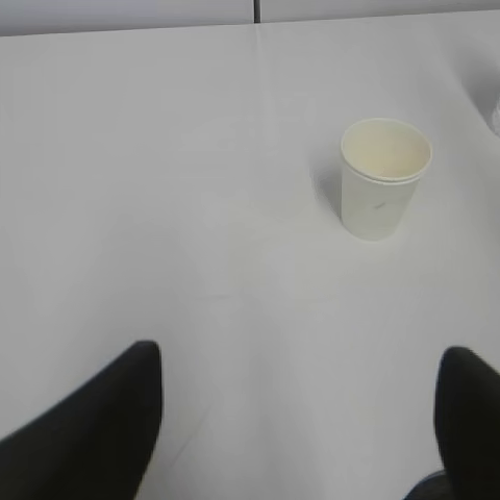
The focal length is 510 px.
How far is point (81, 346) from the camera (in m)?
0.371
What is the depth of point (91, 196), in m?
0.463
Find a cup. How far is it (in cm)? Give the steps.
Pixel: (385, 153)
Endpoints: (386, 119), (386, 235)
Span in the image = 235 - 119 = 116 px
Physical span ≈ 9.6 cm
Distance from the camera = focal length * physical span / span in the image = 510 * 9.6 / 116 = 42.2 cm
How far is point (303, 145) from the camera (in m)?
0.522
